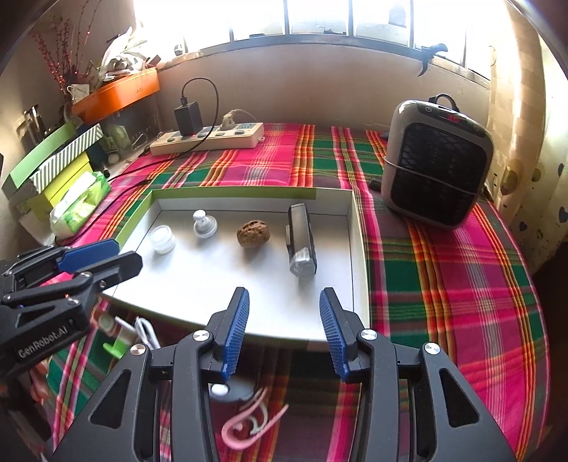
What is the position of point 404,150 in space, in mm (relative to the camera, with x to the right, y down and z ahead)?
(118, -85, 176)

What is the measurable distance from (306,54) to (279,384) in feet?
1.788

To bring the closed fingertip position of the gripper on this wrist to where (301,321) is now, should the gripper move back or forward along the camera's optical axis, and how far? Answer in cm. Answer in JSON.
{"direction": "forward", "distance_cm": 2.9}

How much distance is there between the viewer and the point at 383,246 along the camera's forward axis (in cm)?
20.2

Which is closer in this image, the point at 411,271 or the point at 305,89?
the point at 411,271

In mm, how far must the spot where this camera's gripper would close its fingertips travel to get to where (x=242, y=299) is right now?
32

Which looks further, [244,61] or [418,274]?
[244,61]

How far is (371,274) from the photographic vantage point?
7.18 inches

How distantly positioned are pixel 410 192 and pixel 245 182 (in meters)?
0.207

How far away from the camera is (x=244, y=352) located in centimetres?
14.4

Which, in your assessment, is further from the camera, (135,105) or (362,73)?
(135,105)

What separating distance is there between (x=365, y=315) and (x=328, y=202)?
126 mm

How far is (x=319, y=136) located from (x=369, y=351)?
40.2 centimetres

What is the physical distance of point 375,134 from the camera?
1.317 feet

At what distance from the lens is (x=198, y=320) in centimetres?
16.2

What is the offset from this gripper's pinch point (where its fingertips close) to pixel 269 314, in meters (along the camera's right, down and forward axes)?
(-0.011, 0.023, 0.034)

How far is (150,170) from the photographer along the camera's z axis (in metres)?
0.358

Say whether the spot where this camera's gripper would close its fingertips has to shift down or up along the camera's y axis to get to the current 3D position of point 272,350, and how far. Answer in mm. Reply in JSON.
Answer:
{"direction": "down", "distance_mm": 45}

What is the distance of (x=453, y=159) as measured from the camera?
149 mm

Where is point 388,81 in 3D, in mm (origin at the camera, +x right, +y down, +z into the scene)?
(227, -336, 339)

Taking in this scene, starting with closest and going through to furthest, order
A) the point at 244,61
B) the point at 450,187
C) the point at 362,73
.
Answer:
the point at 450,187
the point at 362,73
the point at 244,61

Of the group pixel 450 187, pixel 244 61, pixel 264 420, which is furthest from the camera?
pixel 244 61

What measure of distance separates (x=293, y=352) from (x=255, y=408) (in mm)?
51

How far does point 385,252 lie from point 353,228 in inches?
1.64

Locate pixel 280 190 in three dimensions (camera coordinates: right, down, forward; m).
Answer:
(-0.002, -0.048, 0.216)

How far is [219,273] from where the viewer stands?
0.192m

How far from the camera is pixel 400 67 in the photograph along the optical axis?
0.304 meters
